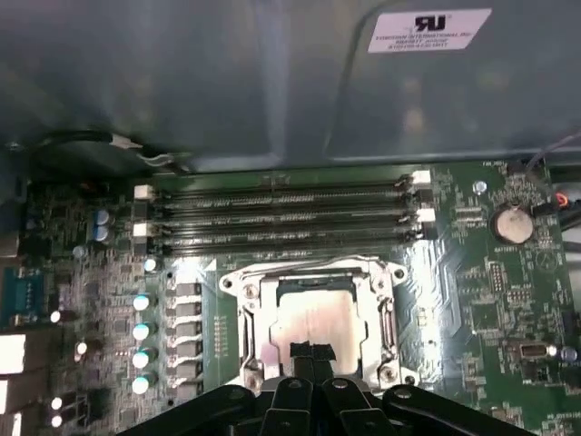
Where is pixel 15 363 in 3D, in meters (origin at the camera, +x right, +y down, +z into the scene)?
(-0.126, 0.065, 0.163)

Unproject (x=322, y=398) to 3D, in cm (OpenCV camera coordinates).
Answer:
(1.0, 5.6, 11.3)

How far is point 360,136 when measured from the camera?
17.6 cm

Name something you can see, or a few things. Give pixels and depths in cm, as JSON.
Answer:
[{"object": "motherboard", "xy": [471, 299], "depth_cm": 19.9}]

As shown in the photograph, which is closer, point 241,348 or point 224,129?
point 224,129

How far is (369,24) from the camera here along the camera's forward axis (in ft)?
0.32

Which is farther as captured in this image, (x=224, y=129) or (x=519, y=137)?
(x=519, y=137)

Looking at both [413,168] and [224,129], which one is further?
[413,168]

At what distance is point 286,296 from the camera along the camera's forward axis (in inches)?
7.50

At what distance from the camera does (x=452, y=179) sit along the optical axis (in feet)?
0.69

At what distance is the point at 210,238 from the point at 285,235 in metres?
0.04

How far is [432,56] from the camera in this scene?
0.11 meters

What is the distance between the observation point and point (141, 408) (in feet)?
0.62

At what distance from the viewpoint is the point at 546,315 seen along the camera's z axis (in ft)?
0.65

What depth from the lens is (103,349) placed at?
193 millimetres

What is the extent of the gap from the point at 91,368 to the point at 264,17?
192mm

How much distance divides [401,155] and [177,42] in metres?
0.14
